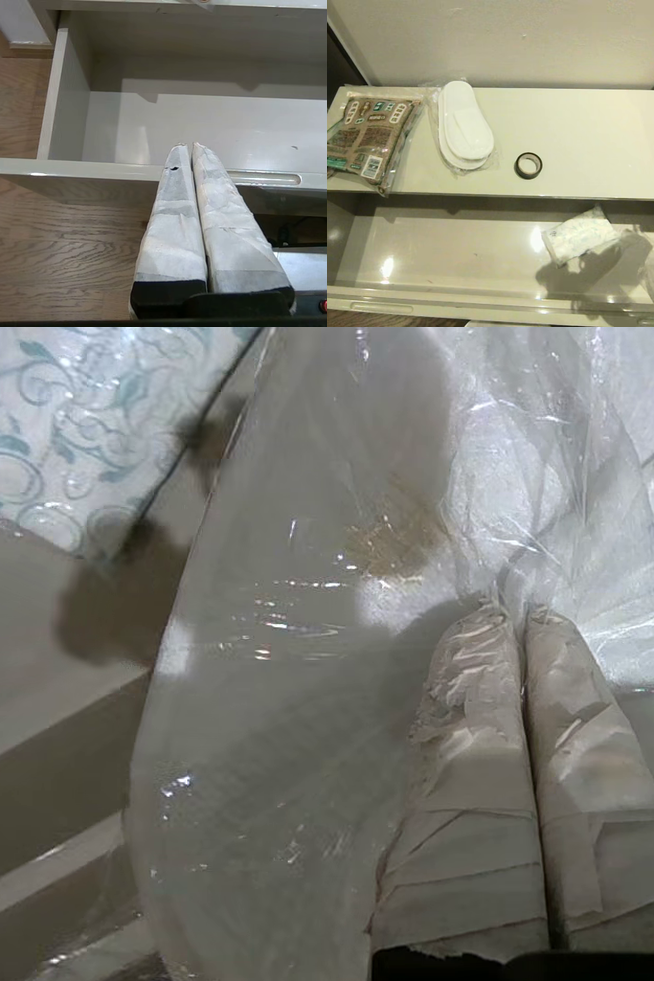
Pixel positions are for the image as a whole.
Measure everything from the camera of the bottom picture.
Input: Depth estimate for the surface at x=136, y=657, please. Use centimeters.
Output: It's roughly 44.1 cm from the lens.
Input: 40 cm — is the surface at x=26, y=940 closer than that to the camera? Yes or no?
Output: yes
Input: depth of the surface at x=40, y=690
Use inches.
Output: It's roughly 17.6 in from the lens.
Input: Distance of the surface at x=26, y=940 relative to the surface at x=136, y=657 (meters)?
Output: Around 0.177 m, point to point.
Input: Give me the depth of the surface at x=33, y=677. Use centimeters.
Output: Approximately 44.2 cm.
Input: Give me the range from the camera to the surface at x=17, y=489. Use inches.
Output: Looks like 13.8 in.
